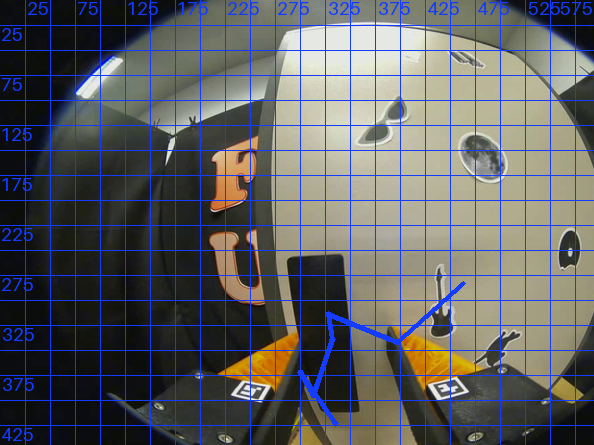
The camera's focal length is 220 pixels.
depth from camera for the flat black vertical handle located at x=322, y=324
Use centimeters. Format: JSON {"value_cm": 11.8}
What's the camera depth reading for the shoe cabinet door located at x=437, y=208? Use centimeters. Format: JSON {"value_cm": 13.2}
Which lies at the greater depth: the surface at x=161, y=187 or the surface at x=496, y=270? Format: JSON {"value": "surface at x=161, y=187"}
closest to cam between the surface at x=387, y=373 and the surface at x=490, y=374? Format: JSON {"value": "surface at x=490, y=374"}
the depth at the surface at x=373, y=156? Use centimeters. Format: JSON {"value_cm": 14.8}
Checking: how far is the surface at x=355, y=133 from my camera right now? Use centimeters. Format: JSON {"value_cm": 15.4}
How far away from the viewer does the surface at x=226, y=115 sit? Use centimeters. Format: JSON {"value_cm": 93.3}
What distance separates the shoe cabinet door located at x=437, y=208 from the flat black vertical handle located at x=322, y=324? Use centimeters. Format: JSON {"value_cm": 11.7}
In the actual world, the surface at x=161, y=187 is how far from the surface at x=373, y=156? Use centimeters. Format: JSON {"value_cm": 108.4}
